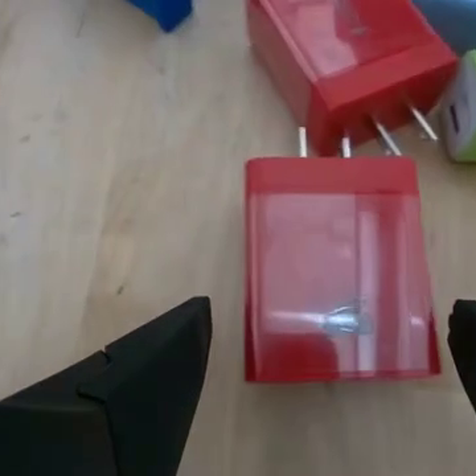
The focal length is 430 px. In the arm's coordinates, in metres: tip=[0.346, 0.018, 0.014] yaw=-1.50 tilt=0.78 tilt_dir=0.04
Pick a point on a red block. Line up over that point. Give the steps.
Red block: pixel (343, 269)
Going straight down, the gripper lands at: (328, 313)
Gap right in the picture: about 0.001 m
Gap up in the picture: about 0.006 m
Picture right, in the arm's axes = (cos(yaw), sin(yaw)) = (cos(-1.50), sin(-1.50)) = (0.071, -0.997)
Picture up, in the arm's axes = (-sin(yaw), cos(yaw)) = (0.997, 0.071)
Move = gap right * picture right + gap up * picture up = 0.001 * (0.071, -0.997) + 0.006 * (0.997, 0.071) = (0.006, -0.001) m
Target = tip + move = (0.346, 0.018) + (0.006, -0.001) = (0.352, 0.017) m
Length of the move = sqrt(0.006^2 + (-0.001)^2) = 0.006 m
Lined up before moving (within 0.02 m)? 0.006 < 0.02, so yes
